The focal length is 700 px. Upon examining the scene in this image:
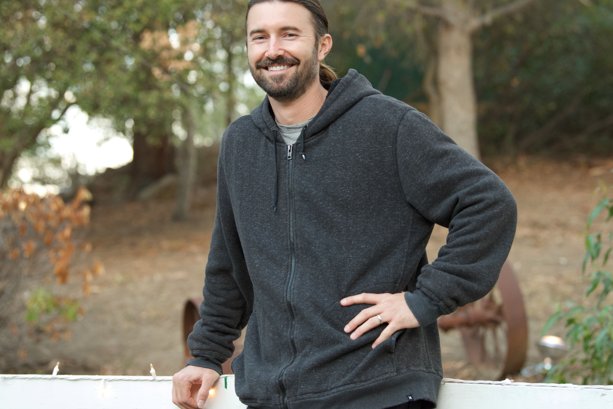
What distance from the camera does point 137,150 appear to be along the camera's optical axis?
57.3 ft

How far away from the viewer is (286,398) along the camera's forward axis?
187 cm

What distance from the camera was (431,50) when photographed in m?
13.3

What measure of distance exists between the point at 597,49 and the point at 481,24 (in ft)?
16.0

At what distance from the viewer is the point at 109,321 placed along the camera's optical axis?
7967mm

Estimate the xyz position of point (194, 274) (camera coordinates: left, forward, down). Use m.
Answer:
(1.51, 9.53, 0.94)

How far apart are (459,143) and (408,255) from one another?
34.1 feet

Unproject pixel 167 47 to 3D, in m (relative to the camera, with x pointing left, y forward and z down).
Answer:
(2.07, 10.42, -2.34)

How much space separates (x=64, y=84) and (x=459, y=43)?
6284mm

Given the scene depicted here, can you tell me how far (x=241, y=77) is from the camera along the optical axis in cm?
1322

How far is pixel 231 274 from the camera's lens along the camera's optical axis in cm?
229

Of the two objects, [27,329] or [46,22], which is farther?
[46,22]

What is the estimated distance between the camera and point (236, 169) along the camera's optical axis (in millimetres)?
2119

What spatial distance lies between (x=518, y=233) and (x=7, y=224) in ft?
22.9

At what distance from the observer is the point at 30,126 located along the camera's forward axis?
382 inches

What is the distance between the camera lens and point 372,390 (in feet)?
5.94

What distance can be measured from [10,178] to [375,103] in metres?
13.4

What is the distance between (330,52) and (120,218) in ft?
42.1

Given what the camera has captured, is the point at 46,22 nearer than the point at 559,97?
Yes

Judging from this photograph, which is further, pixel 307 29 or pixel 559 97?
pixel 559 97

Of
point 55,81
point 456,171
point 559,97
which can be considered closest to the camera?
point 456,171

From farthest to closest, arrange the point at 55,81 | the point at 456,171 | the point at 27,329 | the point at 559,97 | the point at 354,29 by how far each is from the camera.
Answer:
the point at 559,97 → the point at 354,29 → the point at 55,81 → the point at 27,329 → the point at 456,171

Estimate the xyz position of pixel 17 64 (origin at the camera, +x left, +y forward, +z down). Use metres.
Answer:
(4.04, 9.81, -1.95)
